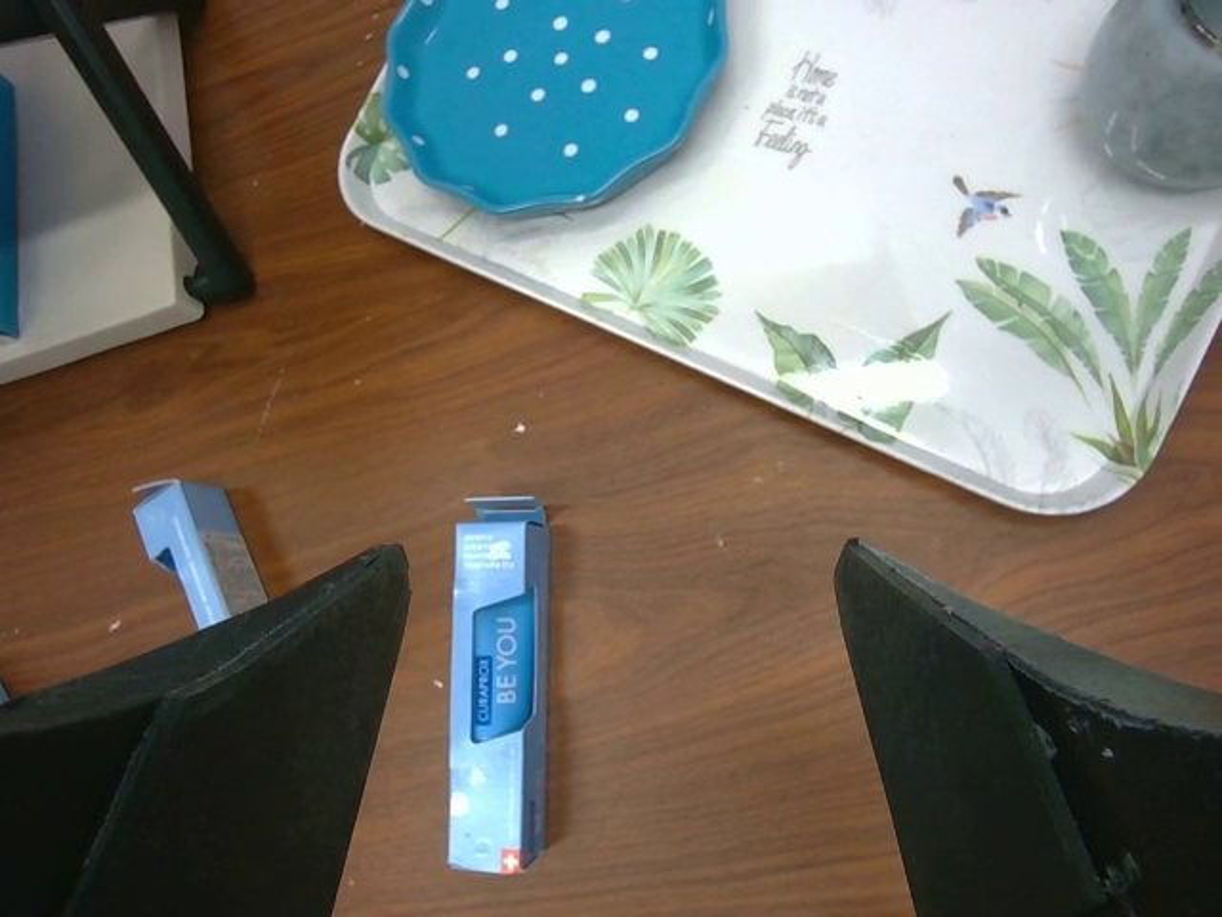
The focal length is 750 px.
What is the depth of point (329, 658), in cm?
11.2
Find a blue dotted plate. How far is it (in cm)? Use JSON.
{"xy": [527, 106], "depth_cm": 41.0}
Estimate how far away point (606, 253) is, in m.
0.396
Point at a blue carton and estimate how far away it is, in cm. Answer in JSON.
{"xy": [503, 549], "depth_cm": 35.7}
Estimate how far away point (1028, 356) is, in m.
0.344
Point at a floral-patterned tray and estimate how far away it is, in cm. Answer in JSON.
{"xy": [888, 239], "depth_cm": 36.5}
